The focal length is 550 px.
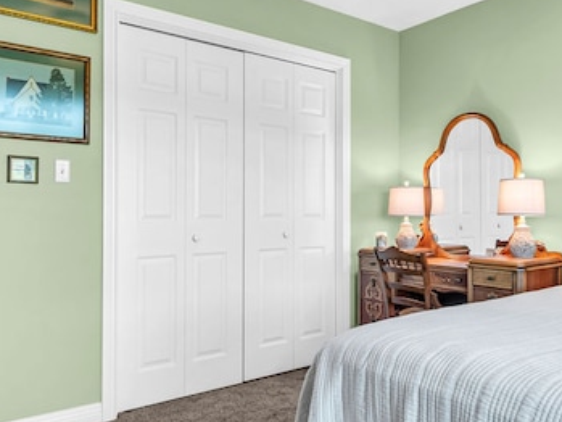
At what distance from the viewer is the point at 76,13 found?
2.78 meters

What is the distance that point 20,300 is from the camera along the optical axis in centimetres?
262

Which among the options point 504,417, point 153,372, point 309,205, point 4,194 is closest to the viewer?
point 504,417

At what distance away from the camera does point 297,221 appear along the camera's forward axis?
145 inches

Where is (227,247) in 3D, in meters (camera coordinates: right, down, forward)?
(-0.32, 0.22, 3.36)

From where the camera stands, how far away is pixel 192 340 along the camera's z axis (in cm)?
322

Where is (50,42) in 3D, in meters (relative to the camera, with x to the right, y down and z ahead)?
(-1.11, -0.81, 2.72)

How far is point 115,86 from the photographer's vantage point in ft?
9.55

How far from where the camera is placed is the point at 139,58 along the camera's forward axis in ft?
9.94

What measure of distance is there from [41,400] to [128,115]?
148 centimetres

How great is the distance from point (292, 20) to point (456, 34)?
1152mm

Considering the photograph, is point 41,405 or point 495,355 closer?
point 495,355

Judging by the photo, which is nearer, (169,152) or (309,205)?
(169,152)

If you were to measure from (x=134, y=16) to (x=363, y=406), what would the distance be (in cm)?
239

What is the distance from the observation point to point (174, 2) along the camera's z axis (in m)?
3.11

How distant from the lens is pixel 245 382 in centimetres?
342

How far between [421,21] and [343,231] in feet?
5.40

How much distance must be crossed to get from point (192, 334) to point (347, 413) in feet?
6.12

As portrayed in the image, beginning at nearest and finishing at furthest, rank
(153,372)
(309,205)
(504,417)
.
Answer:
(504,417) → (153,372) → (309,205)

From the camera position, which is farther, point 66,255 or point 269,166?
point 269,166

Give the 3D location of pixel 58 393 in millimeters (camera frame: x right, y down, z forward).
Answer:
(-1079, 893, 2712)

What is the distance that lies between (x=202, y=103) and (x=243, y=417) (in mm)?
1774

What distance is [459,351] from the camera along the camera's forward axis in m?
1.34
